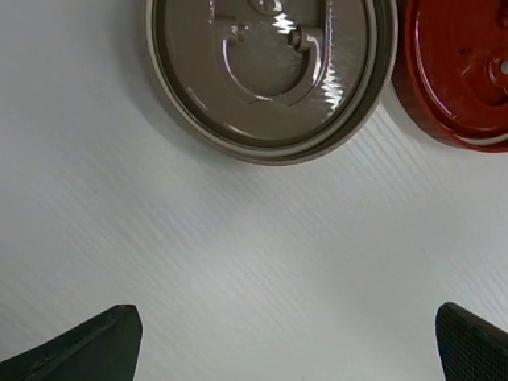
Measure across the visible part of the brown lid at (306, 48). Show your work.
Actual size ≈ 11.0 cm
Opposite edges: (151, 48), (393, 48)
Size in the image = 393 - 151 = 242 px
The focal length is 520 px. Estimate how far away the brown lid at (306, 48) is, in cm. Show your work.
Depth = focal length * actual size / size in the image = 520 * 11.0 / 242 = 23.6 cm
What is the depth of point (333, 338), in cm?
28.3
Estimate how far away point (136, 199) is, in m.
0.233
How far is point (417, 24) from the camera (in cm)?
24.8
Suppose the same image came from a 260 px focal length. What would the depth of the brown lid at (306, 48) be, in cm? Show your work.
Depth = focal length * actual size / size in the image = 260 * 11.0 / 242 = 11.8 cm
